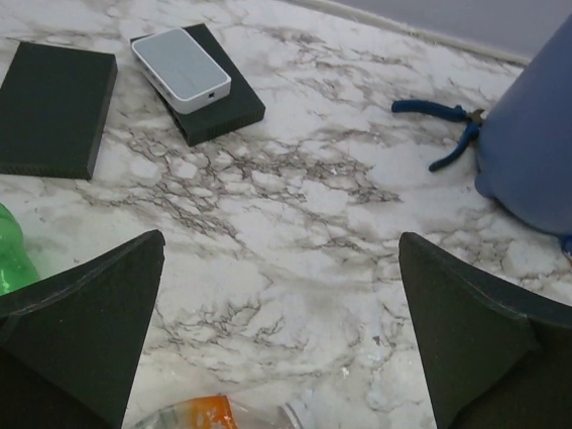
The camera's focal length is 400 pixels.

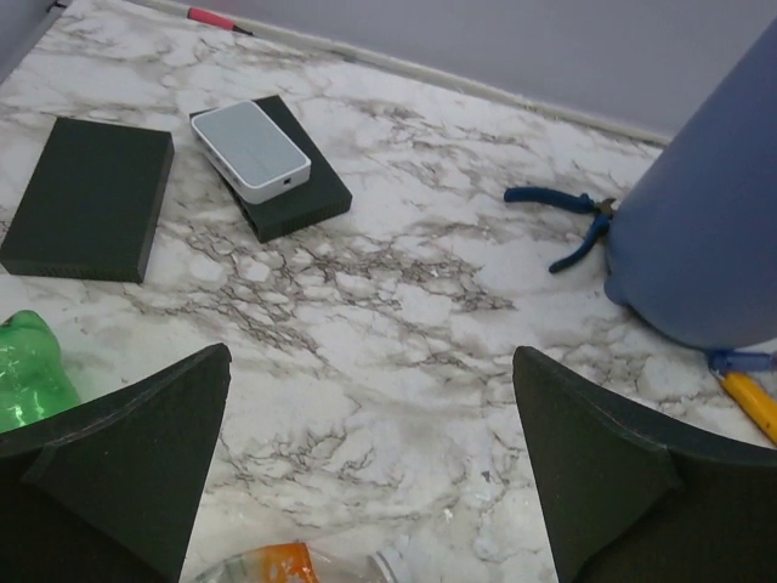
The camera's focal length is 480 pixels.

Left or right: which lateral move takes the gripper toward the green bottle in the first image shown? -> left
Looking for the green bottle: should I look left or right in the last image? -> left
